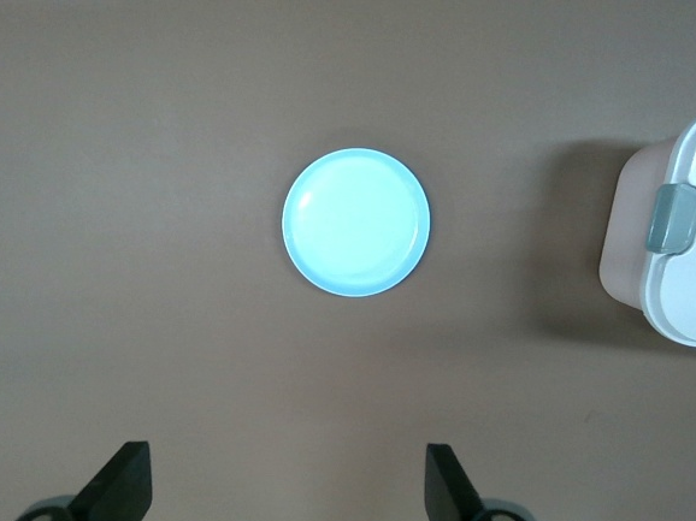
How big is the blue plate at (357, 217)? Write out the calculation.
Actual size ≈ 18.6 cm
Edge pixels: (304, 274), (408, 170)
Apparent size = √((408 - 304)² + (274 - 170)²) = 147 px
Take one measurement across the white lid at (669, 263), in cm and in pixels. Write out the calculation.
Actual size ≈ 17.6 cm
Edge pixels: (669, 158), (669, 338)
Apparent size = 338 - 158 = 180 px
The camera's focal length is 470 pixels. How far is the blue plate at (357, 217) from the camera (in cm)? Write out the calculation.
Depth = focal length · actual size / apparent size = 470 · 18.6 / 147 = 59.5 cm
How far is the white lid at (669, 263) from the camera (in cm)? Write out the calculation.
Depth = focal length · actual size / apparent size = 470 · 17.6 / 180 = 46.0 cm
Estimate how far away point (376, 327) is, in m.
0.63
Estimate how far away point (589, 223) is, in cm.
59.1
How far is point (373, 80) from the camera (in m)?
0.58
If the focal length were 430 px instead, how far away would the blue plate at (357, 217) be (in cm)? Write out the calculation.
Depth = focal length · actual size / apparent size = 430 · 18.6 / 147 = 54.4 cm
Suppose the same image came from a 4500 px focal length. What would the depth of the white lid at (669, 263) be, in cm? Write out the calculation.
Depth = focal length · actual size / apparent size = 4500 · 17.6 / 180 = 440.0 cm
